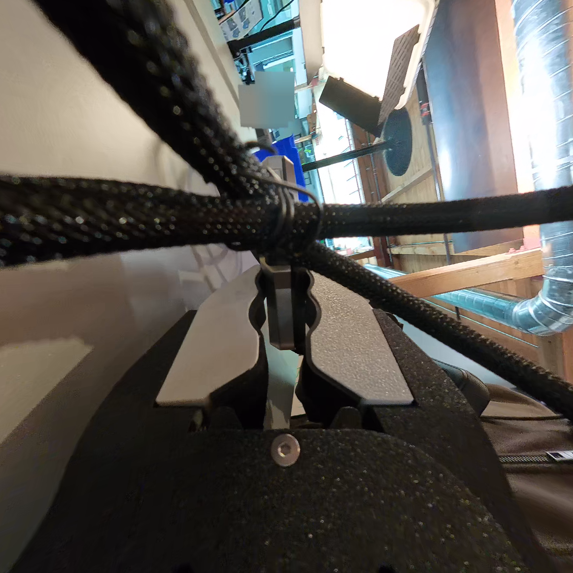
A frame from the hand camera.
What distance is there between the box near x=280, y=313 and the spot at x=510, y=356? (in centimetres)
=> 8.3 centimetres
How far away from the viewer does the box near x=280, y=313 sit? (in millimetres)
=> 112 millimetres
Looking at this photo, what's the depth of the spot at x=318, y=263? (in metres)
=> 0.080 metres
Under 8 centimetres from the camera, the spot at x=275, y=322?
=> No
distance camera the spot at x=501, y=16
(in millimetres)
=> 1684 millimetres
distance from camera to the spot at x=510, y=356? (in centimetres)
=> 7.6 centimetres
